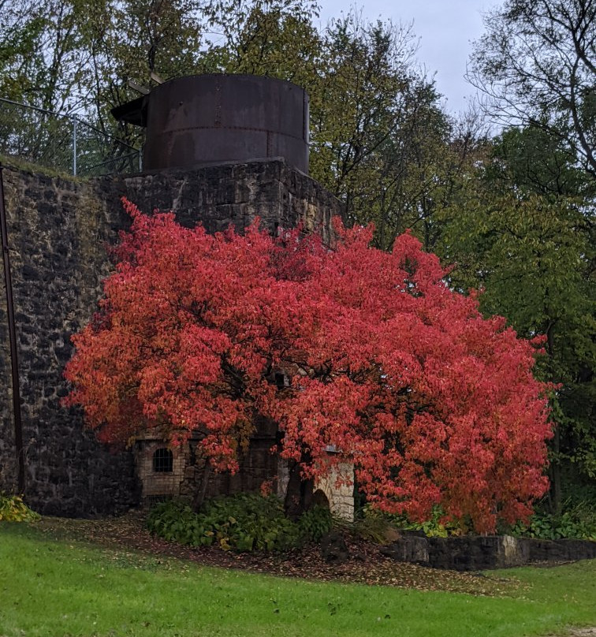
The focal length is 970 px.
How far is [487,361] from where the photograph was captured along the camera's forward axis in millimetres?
17828

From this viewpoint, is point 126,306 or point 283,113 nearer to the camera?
point 126,306

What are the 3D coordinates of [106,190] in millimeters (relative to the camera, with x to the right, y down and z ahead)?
(-4384, -2926, 22141)

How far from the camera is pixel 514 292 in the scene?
28.9 m

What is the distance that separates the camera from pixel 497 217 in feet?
95.8

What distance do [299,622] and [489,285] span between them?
1903 centimetres

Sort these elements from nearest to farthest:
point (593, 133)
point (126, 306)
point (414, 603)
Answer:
point (414, 603) → point (126, 306) → point (593, 133)

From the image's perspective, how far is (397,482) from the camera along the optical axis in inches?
651

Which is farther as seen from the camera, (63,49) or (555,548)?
(63,49)

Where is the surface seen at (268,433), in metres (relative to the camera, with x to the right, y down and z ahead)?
(-0.62, 2.41, 20.39)

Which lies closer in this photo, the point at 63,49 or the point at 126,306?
the point at 126,306

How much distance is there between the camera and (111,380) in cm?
1720

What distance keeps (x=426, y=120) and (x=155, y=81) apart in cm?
1523

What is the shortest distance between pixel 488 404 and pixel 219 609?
6353 millimetres

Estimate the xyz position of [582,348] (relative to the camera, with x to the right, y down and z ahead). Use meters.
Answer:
(8.53, 0.89, 29.03)

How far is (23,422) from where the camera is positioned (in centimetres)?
1964

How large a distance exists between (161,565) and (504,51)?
76.4 feet

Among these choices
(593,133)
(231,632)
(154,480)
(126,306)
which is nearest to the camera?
(231,632)

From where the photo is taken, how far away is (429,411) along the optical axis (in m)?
17.1

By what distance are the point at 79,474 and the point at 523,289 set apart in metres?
14.6

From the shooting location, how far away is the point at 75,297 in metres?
21.1

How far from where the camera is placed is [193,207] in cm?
2209

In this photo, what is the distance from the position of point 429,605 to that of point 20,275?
1102 centimetres
